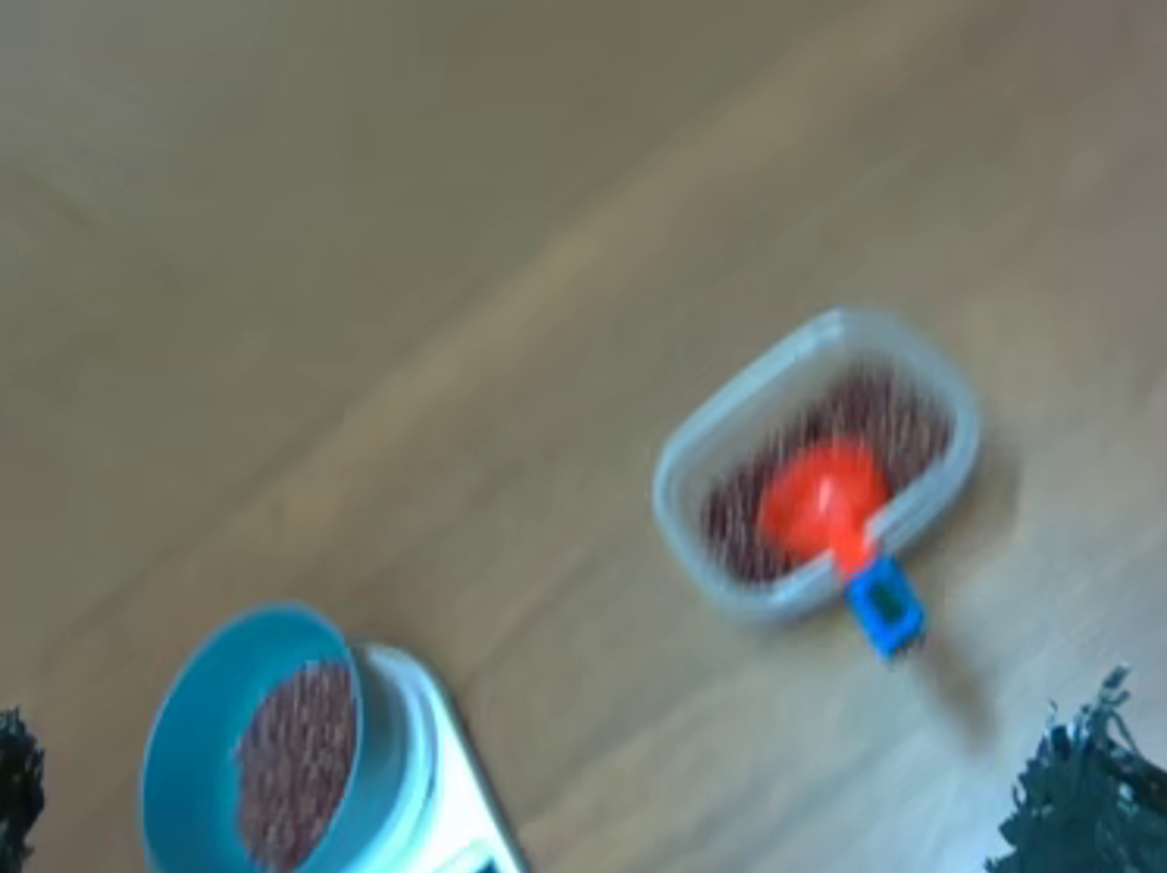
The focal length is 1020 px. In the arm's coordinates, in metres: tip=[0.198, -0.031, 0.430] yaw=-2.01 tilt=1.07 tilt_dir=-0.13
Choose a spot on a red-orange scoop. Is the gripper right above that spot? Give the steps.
Red-orange scoop: pixel (827, 499)
Going straight down, the gripper lands: below the image
Error right in the image ~ -0.047 m
Error up in the image ~ 0.209 m
Image right, in the arm's axes = (cos(yaw), sin(yaw)) = (cos(-2.01), sin(-2.01)) = (-0.425, -0.905)
Image up, in the arm's axes = (-sin(yaw), cos(yaw)) = (0.905, -0.425)
Move = error right * image right + error up * image up = -0.047 * (-0.425, -0.905) + 0.209 * (0.905, -0.425) = (0.209, -0.046) m
Target = tip + move = (0.198, -0.031) + (0.209, -0.046) = (0.407, -0.077) m
Length of the move = sqrt(0.209**2 + (-0.046)**2) = 0.214 m
Lined up (within 0.02 m)? 0.214 >= 0.02, so no
